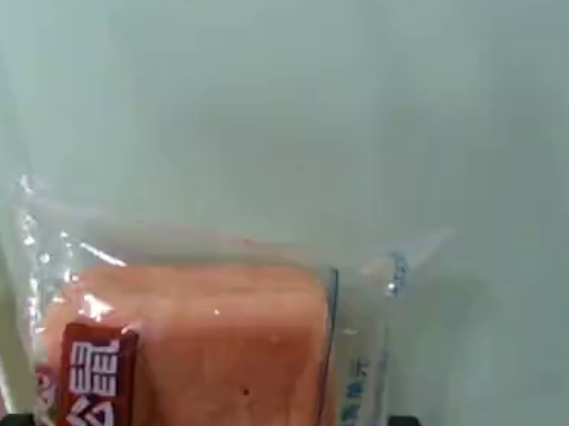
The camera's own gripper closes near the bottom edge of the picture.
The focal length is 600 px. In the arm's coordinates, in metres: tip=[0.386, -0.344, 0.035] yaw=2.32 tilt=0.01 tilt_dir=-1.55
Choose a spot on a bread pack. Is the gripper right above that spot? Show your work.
Bread pack: at (198, 423)
Where the gripper would land: (215, 424)
Error right in the image ≈ -0.003 m
Error up in the image ≈ 0.006 m
Image right, in the arm's axes = (cos(yaw), sin(yaw)) = (cos(2.32), sin(2.32)) = (-0.681, 0.732)
Image up, in the arm's axes = (-sin(yaw), cos(yaw)) = (-0.732, -0.681)
Move = error right × image right + error up × image up = -0.003 × (-0.681, 0.732) + 0.006 × (-0.732, -0.681) = (-0.002, -0.006) m
New position = tip + move = (0.386, -0.344) + (-0.002, -0.006) = (0.384, -0.350) m
Distance to move = √((-0.002)² + (-0.006)²) = 0.006 m
Lined up (within 0.02 m)? 0.006 < 0.02, so yes
